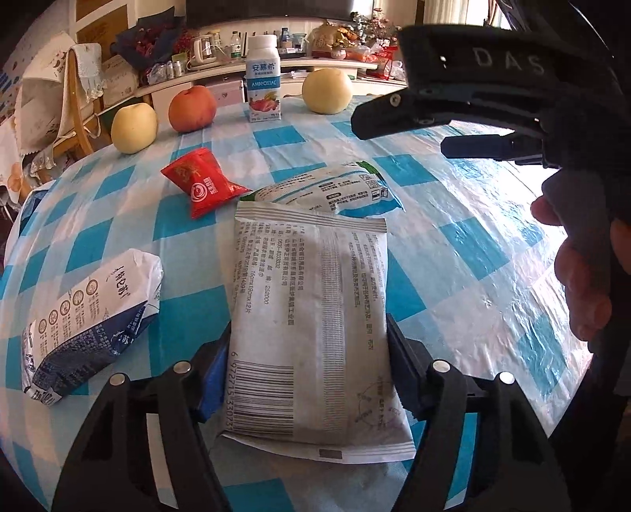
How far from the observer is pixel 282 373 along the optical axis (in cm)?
8.8

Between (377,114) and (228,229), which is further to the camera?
(228,229)

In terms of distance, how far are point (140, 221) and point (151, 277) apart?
0.092 m

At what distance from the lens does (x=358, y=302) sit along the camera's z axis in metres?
0.108

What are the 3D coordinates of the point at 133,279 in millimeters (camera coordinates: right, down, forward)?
(-104, 13, 112)

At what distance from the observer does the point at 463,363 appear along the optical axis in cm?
11.1

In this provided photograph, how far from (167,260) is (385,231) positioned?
0.149 meters

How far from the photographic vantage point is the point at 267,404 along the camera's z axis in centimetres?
8.0

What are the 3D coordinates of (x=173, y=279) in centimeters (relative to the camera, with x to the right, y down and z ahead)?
(-9.1, 1.4, 14.0)

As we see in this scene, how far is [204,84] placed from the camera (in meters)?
0.997

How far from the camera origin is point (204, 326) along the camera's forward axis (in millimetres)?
122

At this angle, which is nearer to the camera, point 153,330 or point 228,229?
point 153,330

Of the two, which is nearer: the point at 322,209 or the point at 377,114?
the point at 377,114

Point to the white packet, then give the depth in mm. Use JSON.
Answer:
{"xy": [312, 315], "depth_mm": 103}

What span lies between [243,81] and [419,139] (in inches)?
47.41

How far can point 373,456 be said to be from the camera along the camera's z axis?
7.2 centimetres

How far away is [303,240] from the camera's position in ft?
0.421

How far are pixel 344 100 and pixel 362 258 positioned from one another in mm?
310
